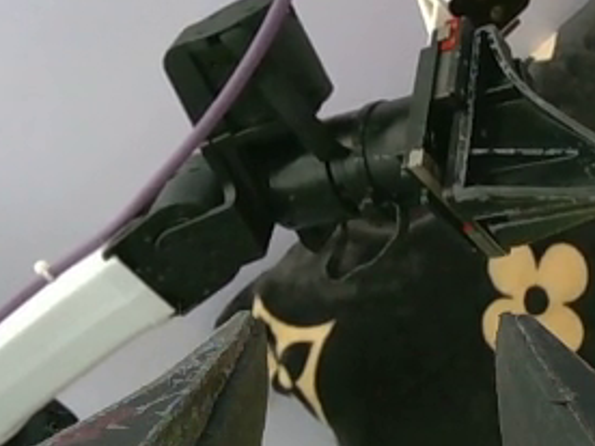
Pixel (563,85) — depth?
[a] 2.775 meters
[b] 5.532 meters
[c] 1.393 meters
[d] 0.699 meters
d
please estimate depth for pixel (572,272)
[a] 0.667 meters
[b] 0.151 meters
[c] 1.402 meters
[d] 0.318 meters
a
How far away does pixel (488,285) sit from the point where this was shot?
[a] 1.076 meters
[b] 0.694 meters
b
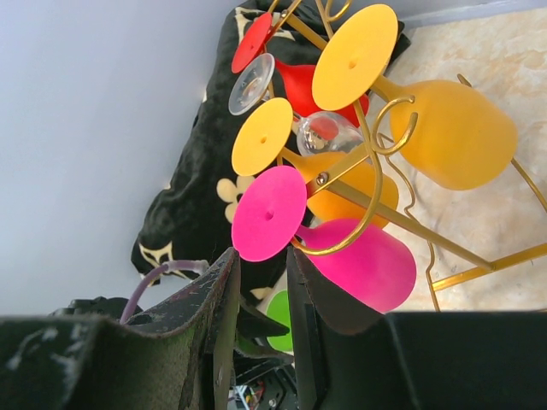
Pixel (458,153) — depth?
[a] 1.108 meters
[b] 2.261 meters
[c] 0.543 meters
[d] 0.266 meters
d
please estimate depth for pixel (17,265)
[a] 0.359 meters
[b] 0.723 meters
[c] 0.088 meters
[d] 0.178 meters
b
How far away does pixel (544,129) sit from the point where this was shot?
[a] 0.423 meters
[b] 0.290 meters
a
